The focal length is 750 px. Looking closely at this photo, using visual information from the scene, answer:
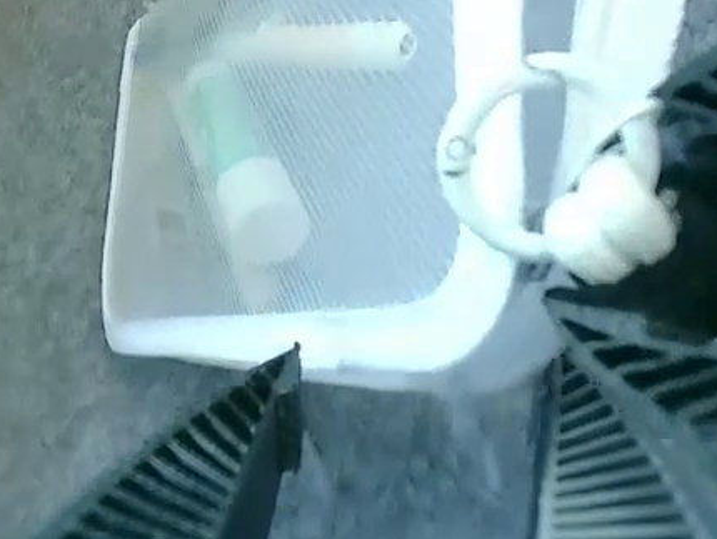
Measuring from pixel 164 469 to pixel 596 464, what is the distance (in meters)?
0.06

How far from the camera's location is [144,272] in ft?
0.89

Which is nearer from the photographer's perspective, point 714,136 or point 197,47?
point 714,136

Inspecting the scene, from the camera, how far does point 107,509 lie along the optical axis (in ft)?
0.31

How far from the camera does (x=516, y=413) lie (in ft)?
0.75

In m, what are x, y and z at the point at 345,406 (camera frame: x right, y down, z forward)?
(-0.004, 0.044, 0.243)

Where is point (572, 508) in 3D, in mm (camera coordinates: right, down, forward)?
(24, 26, 85)

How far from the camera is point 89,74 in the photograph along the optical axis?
0.989 feet

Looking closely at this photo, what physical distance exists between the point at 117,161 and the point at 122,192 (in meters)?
0.01

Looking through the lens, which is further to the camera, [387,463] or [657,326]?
[387,463]

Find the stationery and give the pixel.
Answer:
(244, 171)

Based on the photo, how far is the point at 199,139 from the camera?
10.91 inches

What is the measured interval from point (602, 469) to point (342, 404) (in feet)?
0.52

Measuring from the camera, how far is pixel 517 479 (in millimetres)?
223

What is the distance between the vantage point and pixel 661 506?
0.277ft

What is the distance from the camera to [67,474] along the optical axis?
0.27 meters

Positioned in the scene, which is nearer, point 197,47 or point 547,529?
point 547,529

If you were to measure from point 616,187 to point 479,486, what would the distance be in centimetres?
15.0
